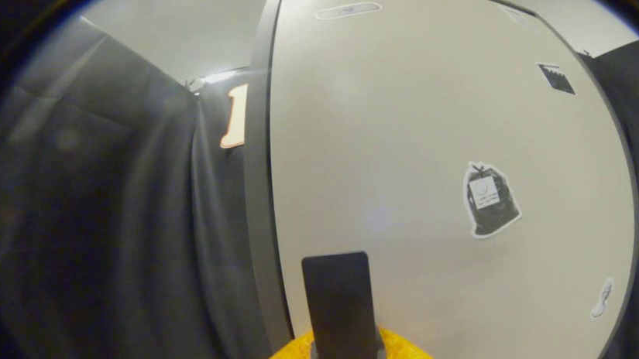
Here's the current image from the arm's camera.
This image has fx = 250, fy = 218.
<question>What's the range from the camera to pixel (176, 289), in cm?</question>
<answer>Around 52.6 cm.</answer>
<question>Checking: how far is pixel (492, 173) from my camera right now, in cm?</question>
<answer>Around 13.4 cm.</answer>
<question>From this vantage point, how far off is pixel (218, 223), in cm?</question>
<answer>Around 62.0 cm.</answer>
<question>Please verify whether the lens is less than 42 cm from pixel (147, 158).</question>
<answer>Nope.</answer>
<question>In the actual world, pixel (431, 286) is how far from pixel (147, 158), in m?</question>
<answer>Around 0.682 m.</answer>
